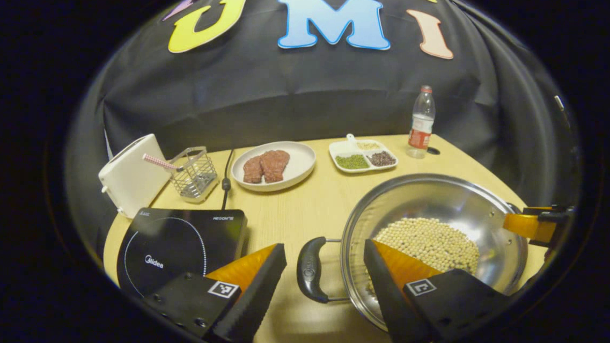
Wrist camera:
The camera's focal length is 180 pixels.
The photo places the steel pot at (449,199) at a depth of 19.7 cm.
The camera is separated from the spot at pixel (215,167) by 46.7 cm.
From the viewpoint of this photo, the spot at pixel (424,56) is 35.4 cm away.
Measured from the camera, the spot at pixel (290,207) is 30.6 cm away.
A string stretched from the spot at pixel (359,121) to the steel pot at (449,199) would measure 41.1 cm.
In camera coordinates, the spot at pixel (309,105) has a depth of 48.6 cm.
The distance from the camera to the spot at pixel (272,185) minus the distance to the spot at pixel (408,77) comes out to -8.8 cm.
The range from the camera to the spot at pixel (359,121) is 52.5 cm.
